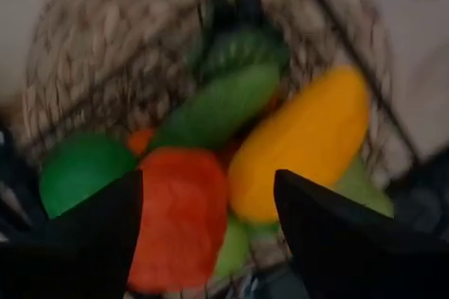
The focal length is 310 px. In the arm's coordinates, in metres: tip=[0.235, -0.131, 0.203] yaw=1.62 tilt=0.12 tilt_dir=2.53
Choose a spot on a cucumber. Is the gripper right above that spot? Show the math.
Cucumber: pixel (224, 100)
Going straight down, the gripper lands at: (189, 124)
Offset right in the picture ≈ 0.021 m
Offset up in the picture ≈ 0.017 m
Picture right, in the arm's axes = (cos(yaw), sin(yaw)) = (cos(1.62), sin(1.62)) = (-0.049, 0.999)
Picture up, in the arm's axes = (-sin(yaw), cos(yaw)) = (-0.999, -0.049)
Move = offset right * picture right + offset up * picture up = 0.021 * (-0.049, 0.999) + 0.017 * (-0.999, -0.049) = (-0.018, 0.020) m
New position = tip + move = (0.235, -0.131) + (-0.018, 0.020) = (0.217, -0.111) m
Distance to move = sqrt((-0.018)^2 + 0.020^2) = 0.027 m
Lined up (within 0.02 m)? 0.027 >= 0.02, so no
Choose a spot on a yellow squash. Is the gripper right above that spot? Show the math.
Yellow squash: pixel (305, 143)
Going straight down, the gripper lands at: (189, 124)
Offset right in the picture ≈ 0.065 m
Offset up in the picture ≈ -0.005 m
Picture right, in the arm's axes = (cos(yaw), sin(yaw)) = (cos(1.62), sin(1.62)) = (-0.049, 0.999)
Picture up, in the arm's axes = (-sin(yaw), cos(yaw)) = (-0.999, -0.049)
Move = offset right * picture right + offset up * picture up = 0.065 * (-0.049, 0.999) + (-0.005) * (-0.999, -0.049) = (0.002, 0.065) m
New position = tip + move = (0.235, -0.131) + (0.002, 0.065) = (0.237, -0.066) m
Distance to move = sqrt(0.002^2 + 0.065^2) = 0.065 m
Lined up (within 0.02 m)? 0.065 >= 0.02, so no
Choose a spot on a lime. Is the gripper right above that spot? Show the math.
Lime: pixel (82, 171)
Going straight down, the gripper lands at: (189, 124)
Offset right in the picture ≈ -0.066 m
Offset up in the picture ≈ -0.025 m
Picture right, in the arm's axes = (cos(yaw), sin(yaw)) = (cos(1.62), sin(1.62)) = (-0.049, 0.999)
Picture up, in the arm's axes = (-sin(yaw), cos(yaw)) = (-0.999, -0.049)
Move = offset right * picture right + offset up * picture up = -0.066 * (-0.049, 0.999) + (-0.025) * (-0.999, -0.049) = (0.028, -0.065) m
New position = tip + move = (0.235, -0.131) + (0.028, -0.065) = (0.263, -0.196) m
Distance to move = sqrt(0.028^2 + (-0.065)^2) = 0.071 m
Lined up (within 0.02 m)? 0.071 >= 0.02, so no
